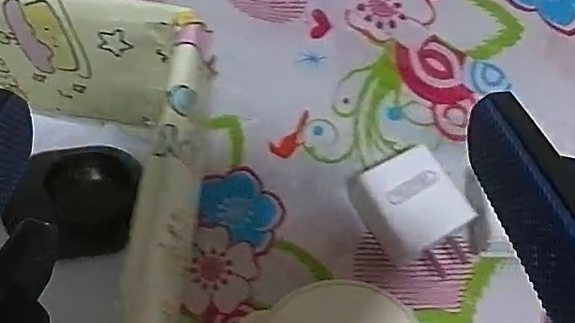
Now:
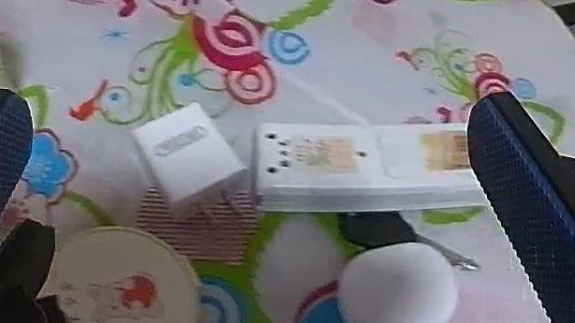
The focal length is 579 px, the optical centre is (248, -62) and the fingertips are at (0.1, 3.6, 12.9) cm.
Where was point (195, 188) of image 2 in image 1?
[431, 238]
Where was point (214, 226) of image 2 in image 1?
[436, 272]
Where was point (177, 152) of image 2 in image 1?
[409, 199]
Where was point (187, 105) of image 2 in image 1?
[412, 145]
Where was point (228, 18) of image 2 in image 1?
[427, 45]
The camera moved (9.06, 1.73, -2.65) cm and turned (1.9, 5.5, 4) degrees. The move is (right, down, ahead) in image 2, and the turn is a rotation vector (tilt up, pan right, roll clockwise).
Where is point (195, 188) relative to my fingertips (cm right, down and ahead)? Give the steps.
Match in image 1: (431, 238)
Lens distortion: too large to triangulate
Estimated depth ≈ 24.4 cm
Right of the camera ≈ -2.4 cm
Down from the camera ≈ 11.3 cm
Offset = (right, down, depth) − fingertips = (-2.4, 11.3, 24.4) − (0.1, 3.6, 12.9) = (-2.5, 7.7, 11.5) cm
Between the fingers? no
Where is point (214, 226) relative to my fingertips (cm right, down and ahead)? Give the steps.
Match in image 1: (436, 272)
Lens distortion: too large to triangulate
Estimated depth ≈ 25.4 cm
Right of the camera ≈ -1.6 cm
Down from the camera ≈ 13.9 cm
Offset = (right, down, depth) − fingertips = (-1.6, 13.9, 25.4) − (0.1, 3.6, 12.9) = (-1.7, 10.3, 12.5) cm
Between the fingers? no
